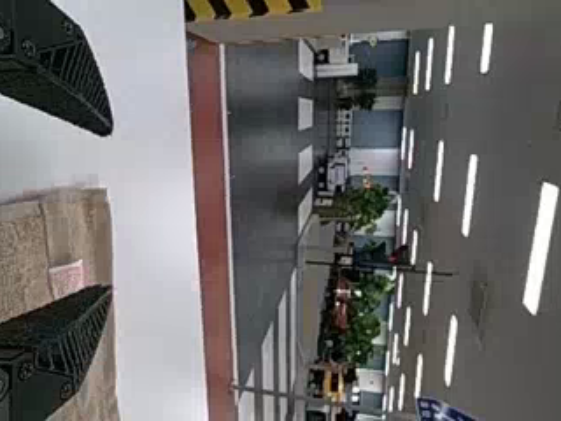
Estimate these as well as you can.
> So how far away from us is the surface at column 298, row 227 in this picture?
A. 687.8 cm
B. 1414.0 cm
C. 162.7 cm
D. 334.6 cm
A
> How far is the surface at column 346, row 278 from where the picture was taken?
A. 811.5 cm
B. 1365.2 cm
B
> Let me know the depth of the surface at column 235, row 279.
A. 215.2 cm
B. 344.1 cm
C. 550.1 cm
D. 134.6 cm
B
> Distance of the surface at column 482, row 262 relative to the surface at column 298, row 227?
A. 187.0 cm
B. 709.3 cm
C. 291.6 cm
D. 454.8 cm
C
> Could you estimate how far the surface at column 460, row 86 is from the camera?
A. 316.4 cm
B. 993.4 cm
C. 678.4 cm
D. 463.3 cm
C
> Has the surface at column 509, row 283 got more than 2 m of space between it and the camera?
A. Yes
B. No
A
